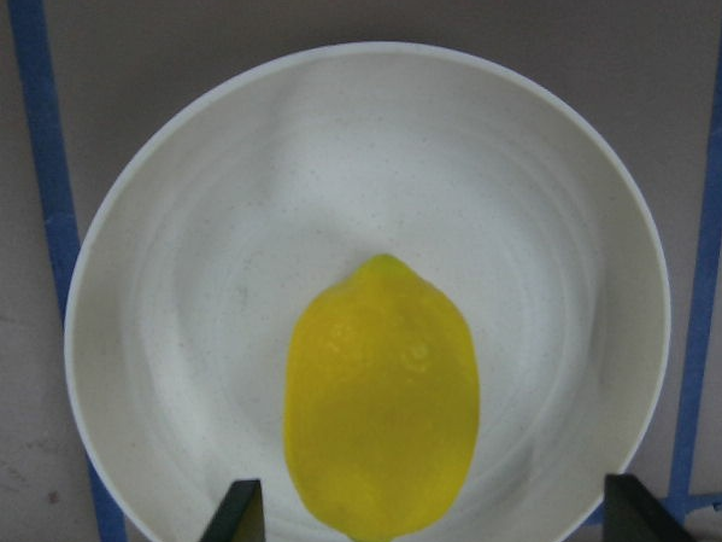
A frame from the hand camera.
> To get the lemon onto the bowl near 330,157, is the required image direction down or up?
Up
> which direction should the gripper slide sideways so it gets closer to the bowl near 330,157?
Left
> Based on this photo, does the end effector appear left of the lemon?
No
